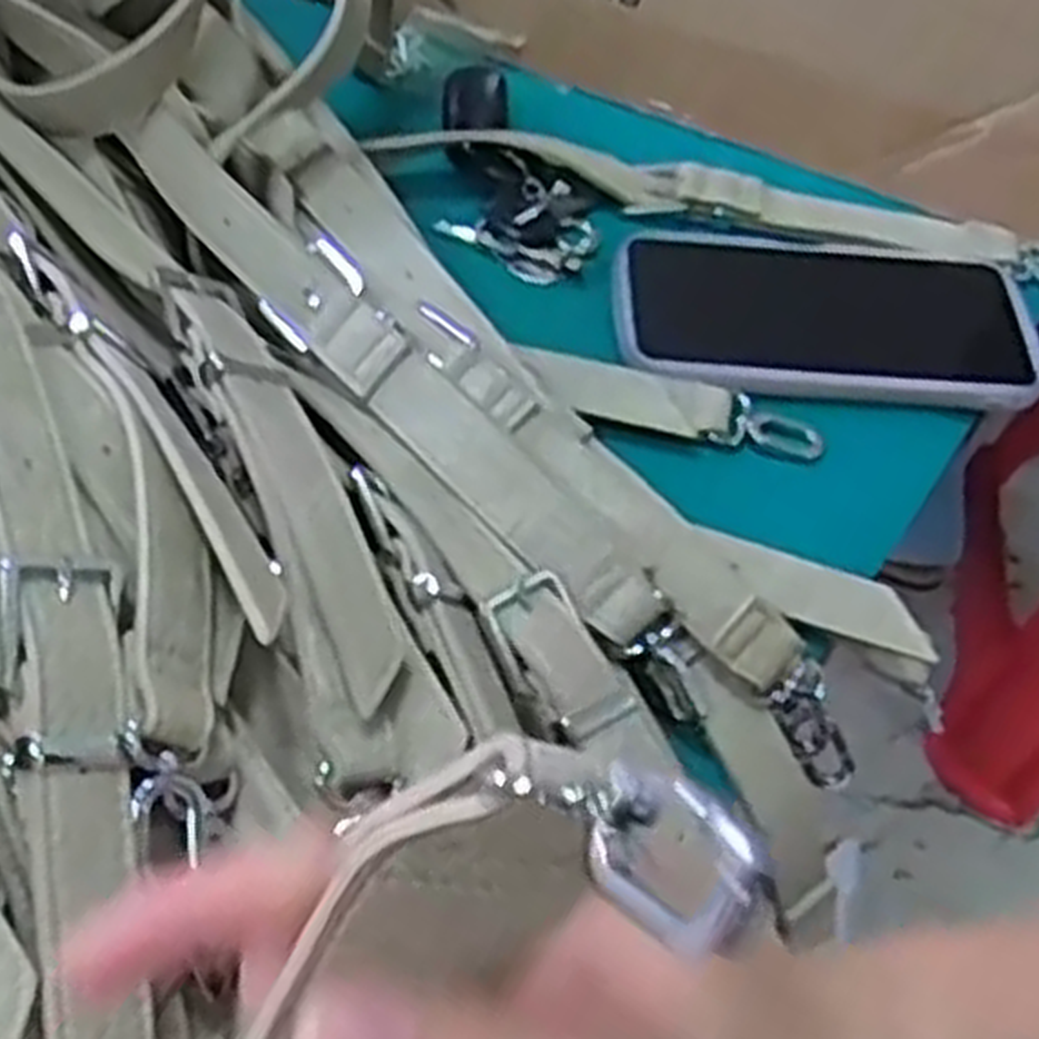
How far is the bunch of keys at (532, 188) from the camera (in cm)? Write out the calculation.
Opposite edges: (442, 83), (591, 258)
Physical size ~ 10.3 cm
Apparent size = sqrt((591 - 442)**2 + (258 - 83)**2) = 230 px
Focal length ~ 1320 px
Depth = focal length * physical size / apparent size = 1320 * 10.3 / 230 = 59.1 cm
